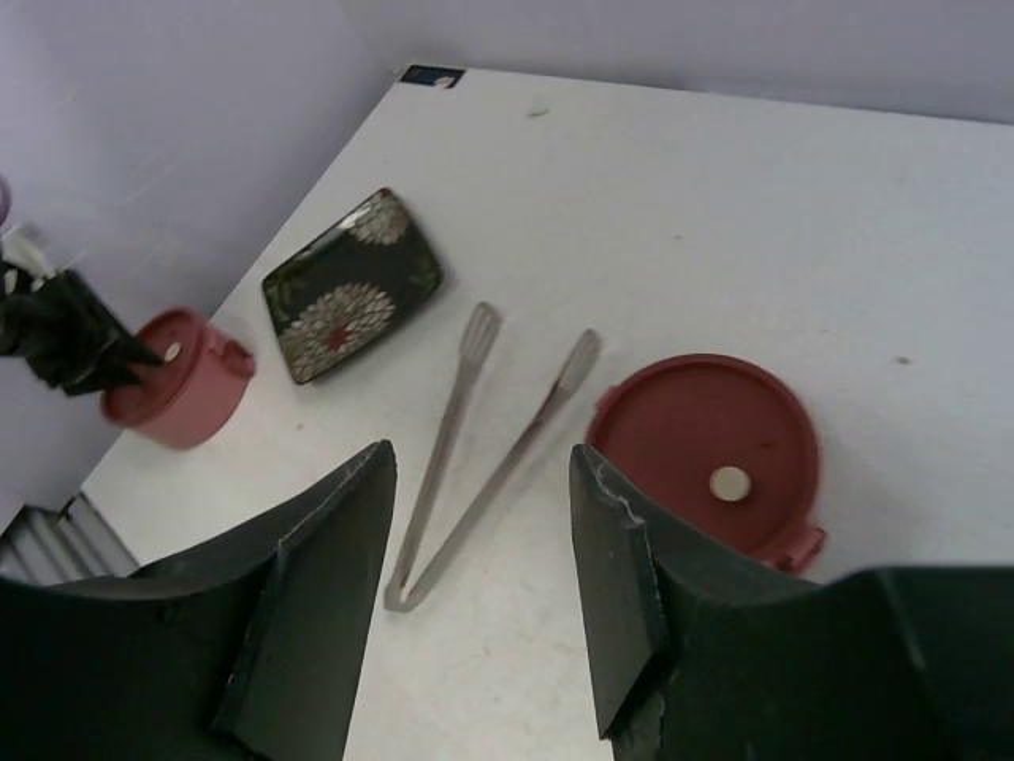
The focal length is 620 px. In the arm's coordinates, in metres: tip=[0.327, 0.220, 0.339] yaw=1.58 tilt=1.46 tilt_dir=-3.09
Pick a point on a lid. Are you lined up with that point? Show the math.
Lid: at (709, 435)
Going straight down, the gripper lands at: (692, 657)
Gap right in the picture ≈ 0.039 m
Gap up in the picture ≈ 0.120 m
Picture right, in the arm's axes = (cos(yaw), sin(yaw)) = (cos(1.58), sin(1.58)) = (-0.009, 1.000)
Picture up, in the arm's axes = (-sin(yaw), cos(yaw)) = (-1.000, -0.009)
Move = gap right × picture right + gap up × picture up = 0.039 × (-0.009, 1.000) + 0.120 × (-1.000, -0.009) = (-0.120, 0.038) m
Goal = tip + move = (0.327, 0.220) + (-0.120, 0.038) = (0.207, 0.258) m
Length of the move = √((-0.120)² + 0.038²) = 0.126 m
Lined up (within 0.02 m)? 0.126 ≥ 0.02, so no
